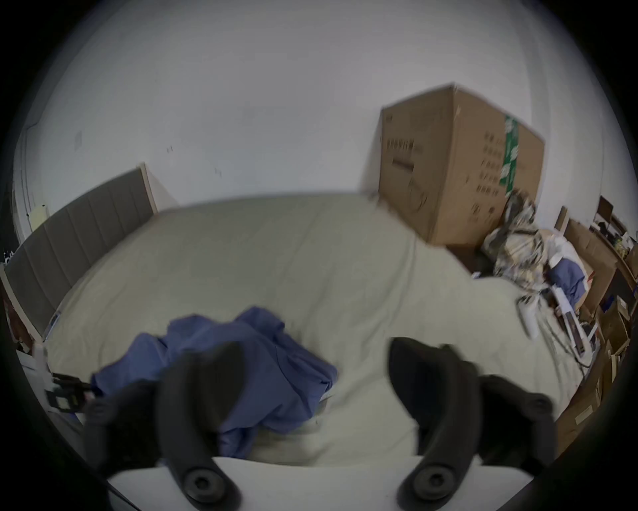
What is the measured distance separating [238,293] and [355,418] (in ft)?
1.027

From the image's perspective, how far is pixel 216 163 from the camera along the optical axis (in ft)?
2.905

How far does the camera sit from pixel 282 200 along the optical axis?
863mm

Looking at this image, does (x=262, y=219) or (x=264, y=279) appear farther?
(x=262, y=219)

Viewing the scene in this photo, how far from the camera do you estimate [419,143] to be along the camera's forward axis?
47.4cm

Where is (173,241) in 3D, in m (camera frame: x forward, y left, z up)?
(0.568, 0.542, 0.055)

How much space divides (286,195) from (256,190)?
0.207 m

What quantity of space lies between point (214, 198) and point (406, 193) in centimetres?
103.5

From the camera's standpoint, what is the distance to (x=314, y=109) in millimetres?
768

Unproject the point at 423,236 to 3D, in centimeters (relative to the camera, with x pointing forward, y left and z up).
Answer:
(52.9, -32.5, 6.1)

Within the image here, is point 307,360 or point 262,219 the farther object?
point 262,219

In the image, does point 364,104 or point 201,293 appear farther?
point 364,104

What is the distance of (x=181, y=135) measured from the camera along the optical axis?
2.474 ft

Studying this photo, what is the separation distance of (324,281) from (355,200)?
0.572 metres

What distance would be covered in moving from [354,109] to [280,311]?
3.242 ft

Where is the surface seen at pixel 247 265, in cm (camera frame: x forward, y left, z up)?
(44.8, 17.7, -2.4)

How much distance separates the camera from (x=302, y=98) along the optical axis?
28.67 inches

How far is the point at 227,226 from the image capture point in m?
0.646

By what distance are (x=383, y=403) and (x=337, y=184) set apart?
1010 millimetres

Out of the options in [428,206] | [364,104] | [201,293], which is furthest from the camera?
[364,104]

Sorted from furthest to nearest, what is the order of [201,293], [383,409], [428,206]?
[428,206], [201,293], [383,409]

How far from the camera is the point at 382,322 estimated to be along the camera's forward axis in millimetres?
309

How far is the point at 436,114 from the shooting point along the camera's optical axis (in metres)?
0.348
